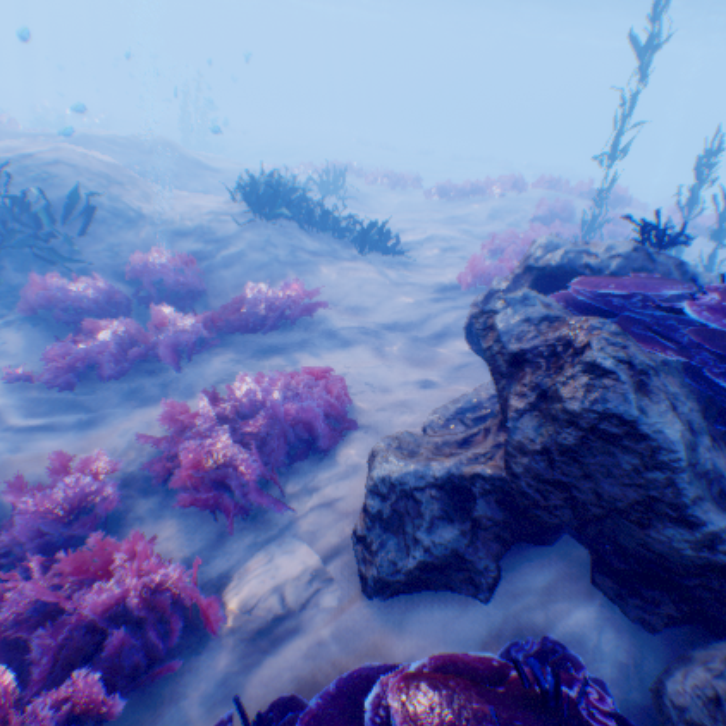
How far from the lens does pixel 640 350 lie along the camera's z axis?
3.75m

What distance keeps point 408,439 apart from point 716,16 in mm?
50929

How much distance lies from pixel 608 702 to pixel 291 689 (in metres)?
2.02

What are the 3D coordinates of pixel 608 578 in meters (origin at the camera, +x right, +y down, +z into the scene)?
(1.70, 1.49, 3.76)

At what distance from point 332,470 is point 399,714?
10.4ft

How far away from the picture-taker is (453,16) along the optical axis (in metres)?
60.3

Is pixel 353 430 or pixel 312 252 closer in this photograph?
pixel 353 430

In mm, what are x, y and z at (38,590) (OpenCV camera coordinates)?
(-2304, 1626, 4002)

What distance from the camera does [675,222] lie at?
1888 centimetres

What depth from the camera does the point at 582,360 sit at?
342cm

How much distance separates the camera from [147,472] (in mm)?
6018

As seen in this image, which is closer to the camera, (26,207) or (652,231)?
(652,231)

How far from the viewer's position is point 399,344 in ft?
28.2

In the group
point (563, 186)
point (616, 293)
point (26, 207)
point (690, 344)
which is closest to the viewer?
point (690, 344)

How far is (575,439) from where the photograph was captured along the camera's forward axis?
338cm

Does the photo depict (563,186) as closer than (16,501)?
No

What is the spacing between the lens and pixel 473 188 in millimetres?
20426

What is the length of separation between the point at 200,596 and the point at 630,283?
4209mm

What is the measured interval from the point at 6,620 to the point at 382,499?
303 cm

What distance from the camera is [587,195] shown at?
20.3 m

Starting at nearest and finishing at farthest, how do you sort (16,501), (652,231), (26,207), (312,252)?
1. (16,501)
2. (652,231)
3. (26,207)
4. (312,252)

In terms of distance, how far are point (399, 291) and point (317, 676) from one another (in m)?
7.30

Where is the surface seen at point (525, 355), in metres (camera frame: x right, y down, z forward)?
(1.17, -0.05, 3.89)
